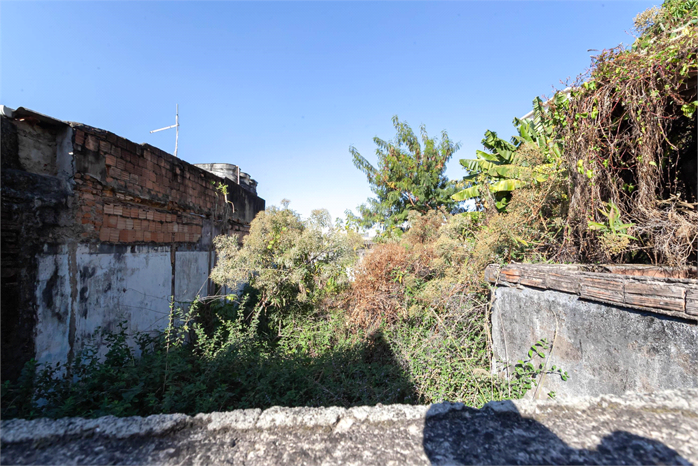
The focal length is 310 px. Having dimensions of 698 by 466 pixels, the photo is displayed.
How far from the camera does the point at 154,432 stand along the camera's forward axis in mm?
1568

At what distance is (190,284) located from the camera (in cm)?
539

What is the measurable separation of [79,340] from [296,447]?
3.18 metres

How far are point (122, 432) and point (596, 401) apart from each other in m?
2.59

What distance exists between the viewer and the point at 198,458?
1410 millimetres

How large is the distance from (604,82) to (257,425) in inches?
185

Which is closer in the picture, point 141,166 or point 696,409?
point 696,409

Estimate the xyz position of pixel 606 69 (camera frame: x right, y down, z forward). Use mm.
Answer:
(2861, -1811, 3428)

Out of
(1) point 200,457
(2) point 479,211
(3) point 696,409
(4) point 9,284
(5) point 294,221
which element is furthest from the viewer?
(2) point 479,211

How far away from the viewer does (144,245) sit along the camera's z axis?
14.2 feet

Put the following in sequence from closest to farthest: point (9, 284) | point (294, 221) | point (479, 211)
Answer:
point (9, 284)
point (294, 221)
point (479, 211)

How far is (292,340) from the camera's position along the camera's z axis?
5.05 m

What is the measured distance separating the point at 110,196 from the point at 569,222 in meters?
5.95

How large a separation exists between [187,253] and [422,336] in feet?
13.7

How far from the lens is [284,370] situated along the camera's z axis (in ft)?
12.1

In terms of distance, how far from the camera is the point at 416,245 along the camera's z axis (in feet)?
22.0

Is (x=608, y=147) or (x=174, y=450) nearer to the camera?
(x=174, y=450)

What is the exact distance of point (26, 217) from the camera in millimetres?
2867

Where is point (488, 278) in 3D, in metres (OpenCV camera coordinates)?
(1.86, 0.60, 4.12)

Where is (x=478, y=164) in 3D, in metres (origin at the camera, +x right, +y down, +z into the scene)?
(3.53, -1.88, 8.42)

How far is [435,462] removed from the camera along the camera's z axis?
135 cm

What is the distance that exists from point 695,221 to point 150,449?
5.17 m
